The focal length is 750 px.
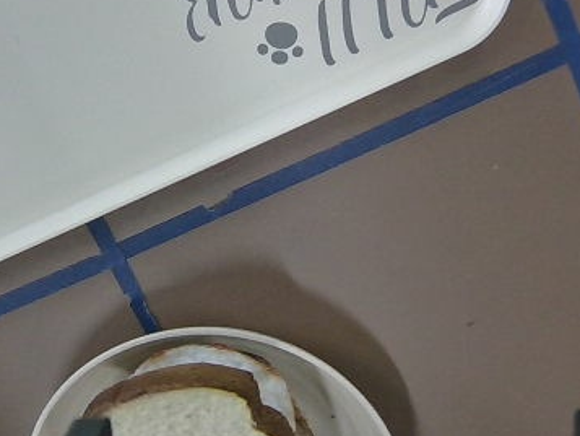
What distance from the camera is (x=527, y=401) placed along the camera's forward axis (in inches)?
15.92

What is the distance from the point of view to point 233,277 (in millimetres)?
391

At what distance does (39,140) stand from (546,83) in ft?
0.809

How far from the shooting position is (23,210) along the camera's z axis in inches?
15.06

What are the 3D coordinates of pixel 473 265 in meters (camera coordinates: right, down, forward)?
(0.092, 0.024, 0.381)

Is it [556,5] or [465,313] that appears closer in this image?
[556,5]

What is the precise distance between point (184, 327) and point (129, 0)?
0.160 meters

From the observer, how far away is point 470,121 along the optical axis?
35.7 cm

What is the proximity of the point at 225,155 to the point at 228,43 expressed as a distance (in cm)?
5.3

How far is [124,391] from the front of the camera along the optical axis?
1.196ft

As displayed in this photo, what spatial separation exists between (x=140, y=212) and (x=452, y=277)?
0.161 m

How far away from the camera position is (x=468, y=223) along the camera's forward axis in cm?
37.4

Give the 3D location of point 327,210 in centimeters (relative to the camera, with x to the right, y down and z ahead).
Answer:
(1.9, -0.4, 37.6)

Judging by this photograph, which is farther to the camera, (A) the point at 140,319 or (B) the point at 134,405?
(A) the point at 140,319

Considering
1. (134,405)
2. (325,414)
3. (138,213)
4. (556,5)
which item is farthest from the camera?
(325,414)

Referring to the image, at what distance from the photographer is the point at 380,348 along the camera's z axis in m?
0.400

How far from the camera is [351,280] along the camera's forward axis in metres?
0.388

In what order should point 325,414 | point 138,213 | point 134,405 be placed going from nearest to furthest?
point 134,405 < point 138,213 < point 325,414

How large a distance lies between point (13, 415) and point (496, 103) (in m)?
0.308

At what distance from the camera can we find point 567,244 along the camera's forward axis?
0.374 metres

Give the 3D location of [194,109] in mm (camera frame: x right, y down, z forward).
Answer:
(-46, -52, 361)

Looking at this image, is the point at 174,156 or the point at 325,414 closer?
the point at 174,156

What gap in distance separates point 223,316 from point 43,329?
9.8cm
